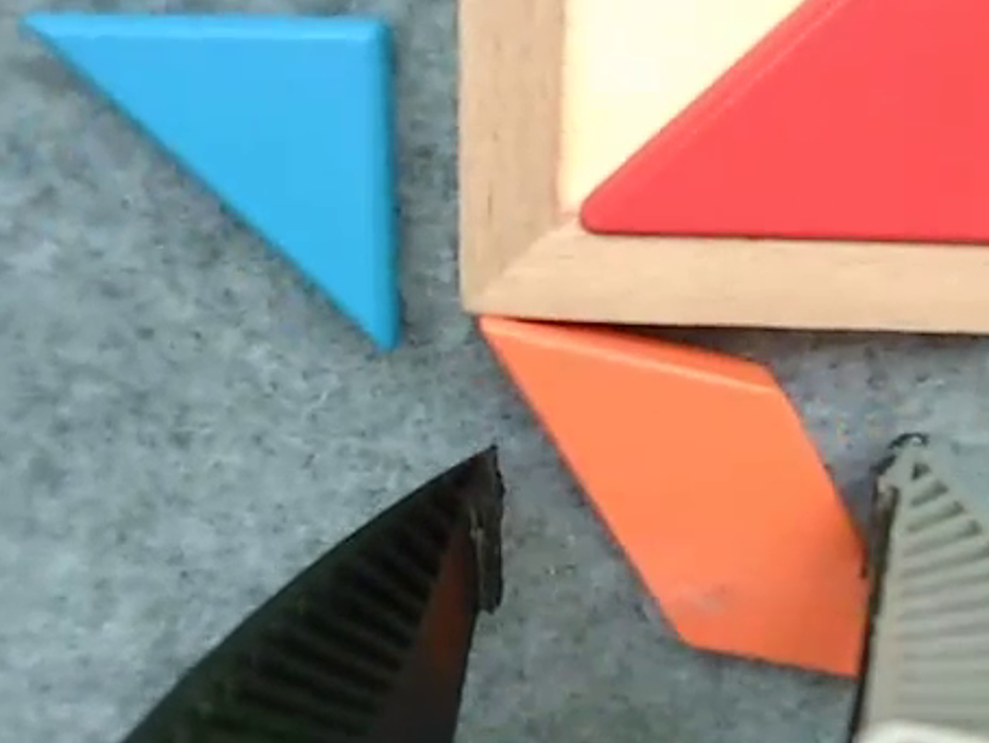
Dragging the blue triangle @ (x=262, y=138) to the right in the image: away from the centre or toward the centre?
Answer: toward the centre
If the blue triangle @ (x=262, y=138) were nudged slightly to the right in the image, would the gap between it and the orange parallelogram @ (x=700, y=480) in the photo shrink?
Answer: yes
